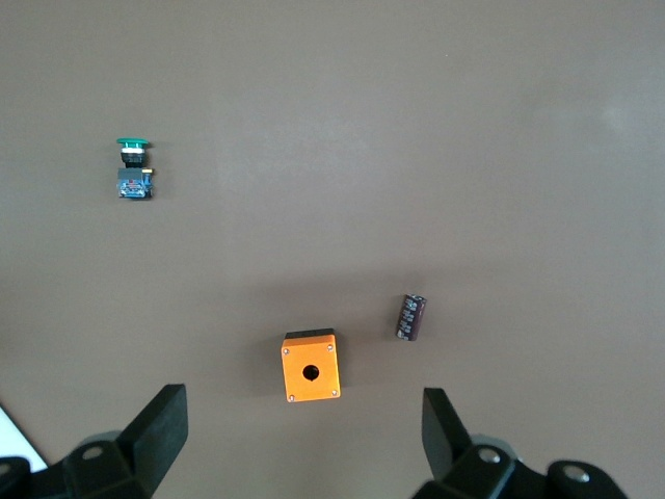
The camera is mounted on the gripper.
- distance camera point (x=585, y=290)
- around 0.597 meters
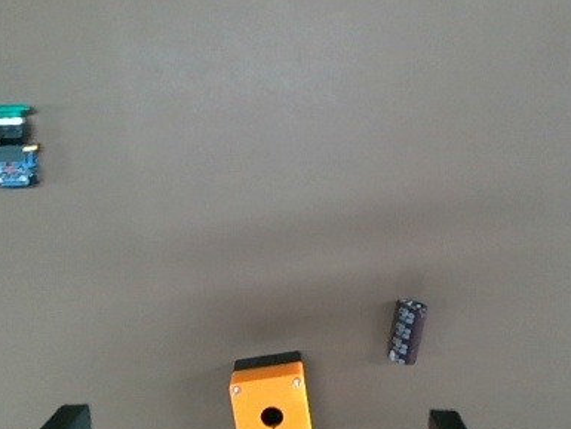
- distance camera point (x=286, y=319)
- around 0.608 meters
